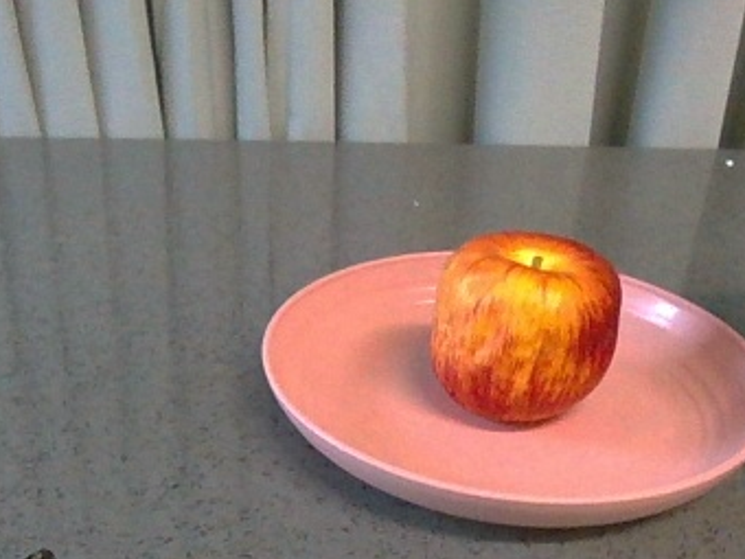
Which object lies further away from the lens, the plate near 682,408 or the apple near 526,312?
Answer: the plate
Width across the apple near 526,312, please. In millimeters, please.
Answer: 65 mm
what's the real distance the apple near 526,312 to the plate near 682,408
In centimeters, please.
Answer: 9.1 cm
